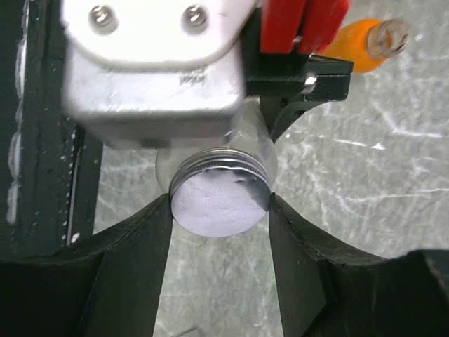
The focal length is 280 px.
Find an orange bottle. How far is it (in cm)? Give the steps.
Pixel: (368, 41)
Endpoints: (354, 22), (376, 66)
Apparent size = sqrt((376 - 354)^2 + (66 - 22)^2) = 49 px
Physical size ≈ 5.9 cm
Depth = focal length * physical size / apparent size = 280 * 5.9 / 49 = 33.7 cm
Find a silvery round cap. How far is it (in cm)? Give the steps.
Pixel: (220, 192)
Endpoints: (171, 196), (270, 189)
Apparent size = sqrt((270 - 171)^2 + (196 - 189)^2) = 99 px
Physical size ≈ 4.9 cm
Depth = focal length * physical size / apparent size = 280 * 4.9 / 99 = 13.9 cm
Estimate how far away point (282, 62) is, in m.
0.066
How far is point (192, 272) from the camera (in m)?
0.430
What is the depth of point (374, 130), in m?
0.443
